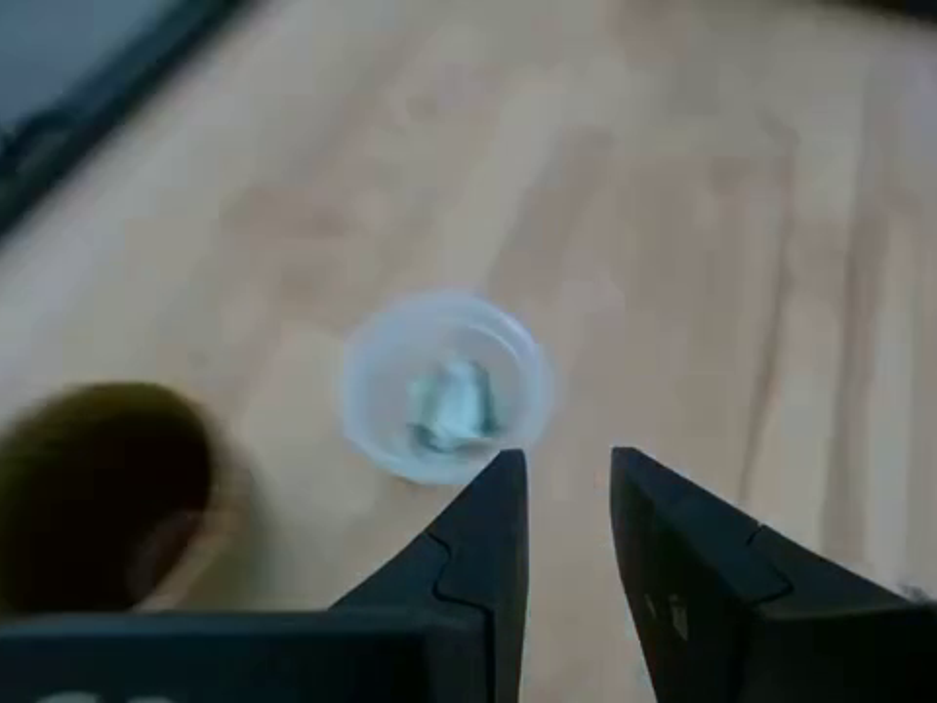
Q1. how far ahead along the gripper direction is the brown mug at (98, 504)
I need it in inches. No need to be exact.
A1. 6 inches or so.

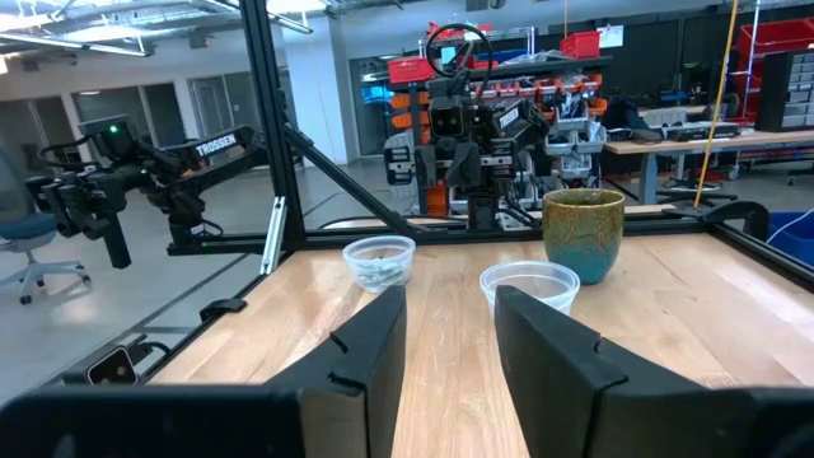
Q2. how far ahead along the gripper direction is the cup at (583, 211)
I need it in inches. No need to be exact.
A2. 15 inches or so.

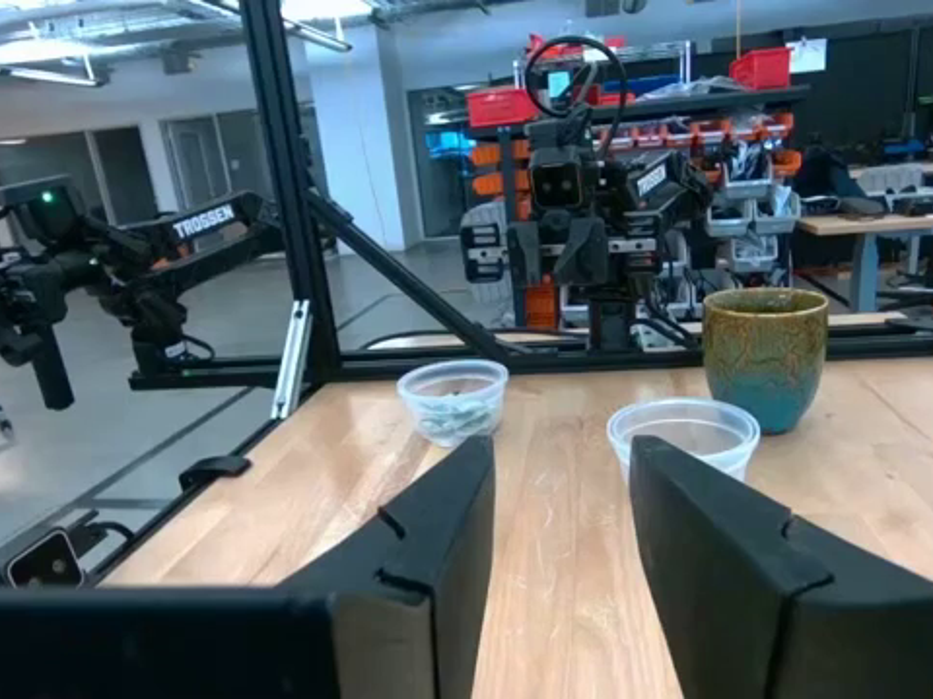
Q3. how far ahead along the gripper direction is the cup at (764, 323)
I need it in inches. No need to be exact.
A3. 15 inches or so.

